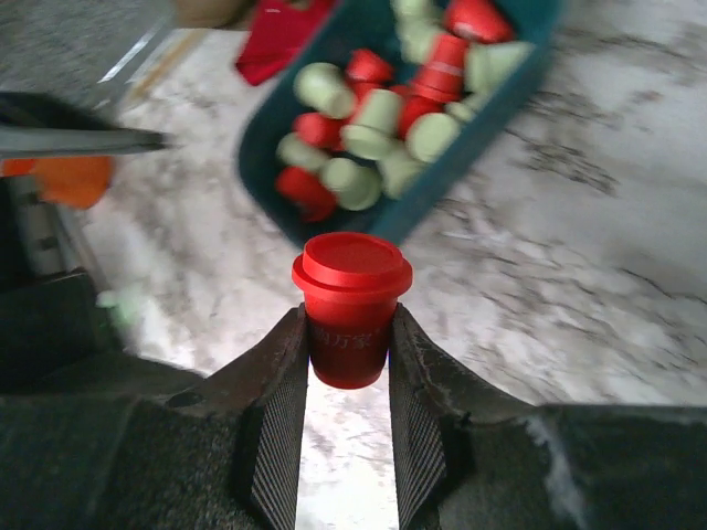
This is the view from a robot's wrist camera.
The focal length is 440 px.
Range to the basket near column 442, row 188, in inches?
12.0 in.

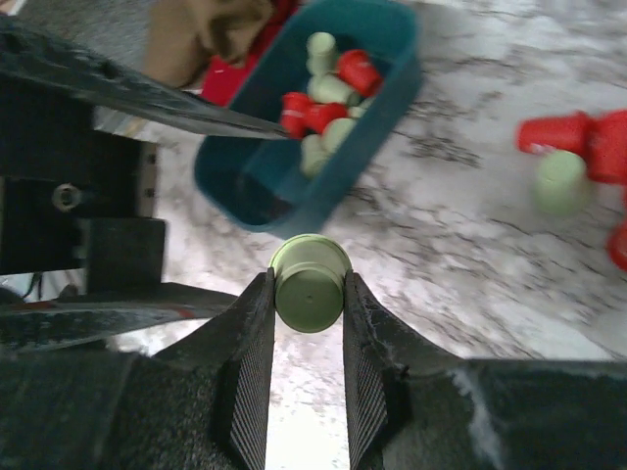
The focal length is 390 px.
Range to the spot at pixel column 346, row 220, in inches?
14.4 in.

